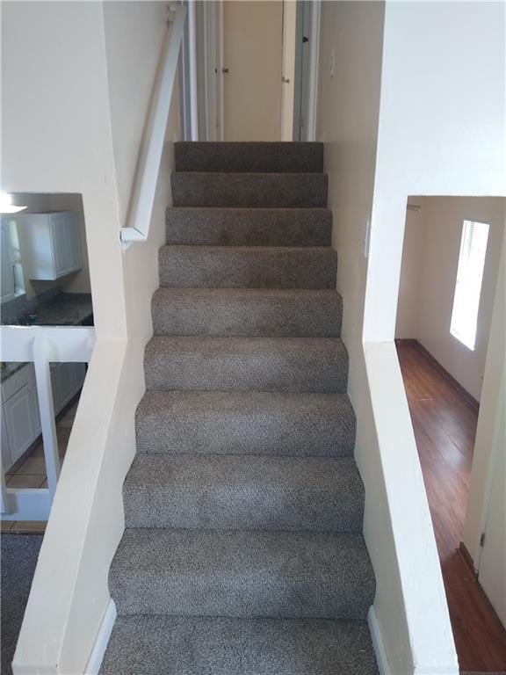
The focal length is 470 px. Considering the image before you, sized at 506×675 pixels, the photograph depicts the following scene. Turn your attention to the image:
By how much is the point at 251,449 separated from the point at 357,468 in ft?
1.37

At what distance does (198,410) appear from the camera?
1858 millimetres

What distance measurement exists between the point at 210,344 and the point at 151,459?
0.55 meters

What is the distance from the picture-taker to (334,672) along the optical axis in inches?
54.6

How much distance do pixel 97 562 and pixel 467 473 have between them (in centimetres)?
252

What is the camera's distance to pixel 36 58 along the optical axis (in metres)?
1.45

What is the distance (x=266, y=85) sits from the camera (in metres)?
4.60

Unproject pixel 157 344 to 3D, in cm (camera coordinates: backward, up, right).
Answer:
(-204, -3, -42)

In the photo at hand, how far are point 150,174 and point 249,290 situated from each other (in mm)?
762

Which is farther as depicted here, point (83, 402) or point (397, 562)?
point (83, 402)

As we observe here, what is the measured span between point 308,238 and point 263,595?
65.8 inches

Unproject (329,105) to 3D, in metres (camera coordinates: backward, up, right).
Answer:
(-2.48, 1.23, 0.41)

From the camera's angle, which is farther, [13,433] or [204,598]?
[13,433]

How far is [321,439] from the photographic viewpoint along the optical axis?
183 centimetres

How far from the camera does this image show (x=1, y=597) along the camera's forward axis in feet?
6.69

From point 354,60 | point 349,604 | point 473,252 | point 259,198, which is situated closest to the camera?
point 349,604

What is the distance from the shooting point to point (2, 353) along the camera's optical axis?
6.38 ft

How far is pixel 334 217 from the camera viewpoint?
7.76 ft

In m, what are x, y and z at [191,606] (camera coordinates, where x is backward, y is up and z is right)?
(-1.56, -0.90, -0.20)

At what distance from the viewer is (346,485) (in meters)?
1.69

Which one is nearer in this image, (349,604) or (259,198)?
(349,604)

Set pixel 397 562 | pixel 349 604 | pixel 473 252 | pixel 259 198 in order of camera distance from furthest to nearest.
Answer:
pixel 473 252, pixel 259 198, pixel 349 604, pixel 397 562

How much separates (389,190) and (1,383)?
8.79 feet
